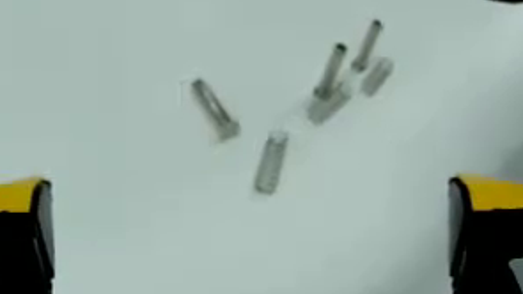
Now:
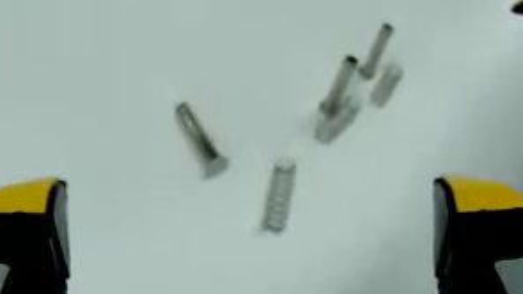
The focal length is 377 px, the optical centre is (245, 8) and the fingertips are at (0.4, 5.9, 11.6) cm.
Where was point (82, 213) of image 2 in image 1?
[88, 186]
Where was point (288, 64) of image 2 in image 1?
[287, 55]
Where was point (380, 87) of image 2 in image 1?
[371, 78]
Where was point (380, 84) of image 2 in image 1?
[371, 75]
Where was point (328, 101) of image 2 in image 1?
[321, 87]
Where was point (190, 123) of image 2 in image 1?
[206, 93]
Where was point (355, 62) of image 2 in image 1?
[345, 50]
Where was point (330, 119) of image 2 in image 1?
[322, 102]
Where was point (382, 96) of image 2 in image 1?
[372, 86]
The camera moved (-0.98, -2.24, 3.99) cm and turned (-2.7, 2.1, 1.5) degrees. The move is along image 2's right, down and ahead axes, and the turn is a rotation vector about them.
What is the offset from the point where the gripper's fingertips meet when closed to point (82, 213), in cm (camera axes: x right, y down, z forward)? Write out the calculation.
Match in image 1: (88, 186)
Lens distortion: too large to triangulate
Depth ~ 19.3 cm
Right of the camera ~ -10.1 cm
Down from the camera ~ 12.7 cm
Offset = (right, down, depth) - fingertips = (-10.1, 12.7, 19.3) - (0.4, 5.9, 11.6) = (-10.5, 6.8, 7.7) cm
If I closed now, would that point be between the fingertips? no
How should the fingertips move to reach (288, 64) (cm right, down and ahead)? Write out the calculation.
Match in image 1: (287, 55)
Lens distortion: small
Corrected for the turn = (287, 55) rotated by (2.7, -2.1, -1.5) degrees = (274, 36)
Shift in y = 36 - 64 = -28 px
Pixels from centre = 36 - 8 = 28 px
Depth = (focal length * move down - pixels from centre * move ahead) / shift = (377 * (-2.24) - 28 * 3.99) / (-28) = (-844.48 - 111.72) / (-28) = -956.2 / (-28) = 34.1 cm
Right of the camera = (x - centre x) * depth / focal length = (288 - 245) * 34.1 / 377 = 3.9 cm
Down from the camera = (y - centre y) * depth / focal length = (64 - 8) * 34.1 / 377 = 5.1 cm
Offset = (right, down, depth) - fingertips = (3.9, 5.1, 34.1) - (0.4, 5.9, 11.6) = (3.5, -0.8, 22.5) cm
If I closed now, would that point be between the fingertips? no
